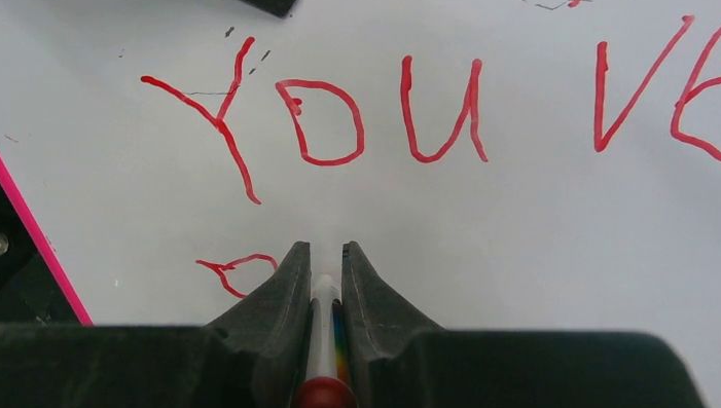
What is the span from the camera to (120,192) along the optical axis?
0.584 ft

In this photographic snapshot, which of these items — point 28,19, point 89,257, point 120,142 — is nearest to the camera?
point 28,19

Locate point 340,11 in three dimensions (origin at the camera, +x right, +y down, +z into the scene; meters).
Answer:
(-0.006, -0.061, 0.139)

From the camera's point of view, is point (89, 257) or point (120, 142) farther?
point (89, 257)

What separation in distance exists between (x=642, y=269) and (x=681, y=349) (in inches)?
2.31

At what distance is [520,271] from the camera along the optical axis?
0.641ft

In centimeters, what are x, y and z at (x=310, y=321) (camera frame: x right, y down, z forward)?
(-1.3, 2.9, 11.0)

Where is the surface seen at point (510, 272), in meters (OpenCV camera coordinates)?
(0.064, 0.029, 0.196)

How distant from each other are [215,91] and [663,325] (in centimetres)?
21.7

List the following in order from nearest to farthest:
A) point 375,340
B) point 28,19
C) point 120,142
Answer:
point 375,340 < point 28,19 < point 120,142

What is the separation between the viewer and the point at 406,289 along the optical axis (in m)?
0.202

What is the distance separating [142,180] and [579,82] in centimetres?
16.5

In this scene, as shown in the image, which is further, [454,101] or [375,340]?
[454,101]

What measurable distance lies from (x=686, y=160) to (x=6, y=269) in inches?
17.32

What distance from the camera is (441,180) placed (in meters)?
0.172

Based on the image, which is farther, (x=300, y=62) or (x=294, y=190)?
(x=294, y=190)

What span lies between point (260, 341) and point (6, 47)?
6.00 inches

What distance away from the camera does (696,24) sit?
140mm

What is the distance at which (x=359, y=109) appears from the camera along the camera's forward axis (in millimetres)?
157

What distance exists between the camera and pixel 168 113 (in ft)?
0.521

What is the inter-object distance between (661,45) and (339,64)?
10.2 centimetres

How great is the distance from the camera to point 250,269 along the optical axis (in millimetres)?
199

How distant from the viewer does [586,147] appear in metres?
0.164
